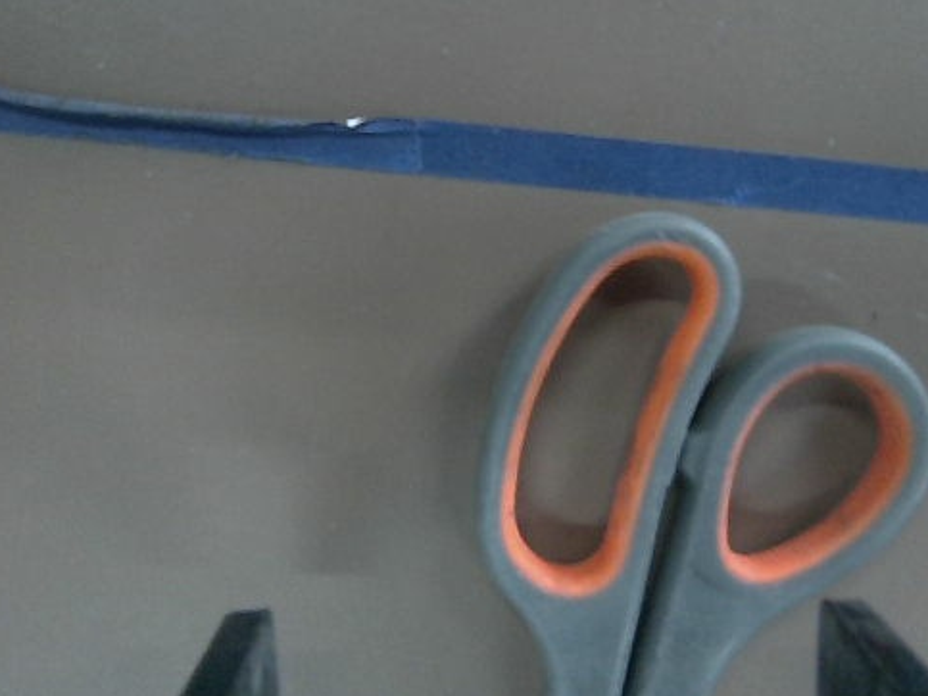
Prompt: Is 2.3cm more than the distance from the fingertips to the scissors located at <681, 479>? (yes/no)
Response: No

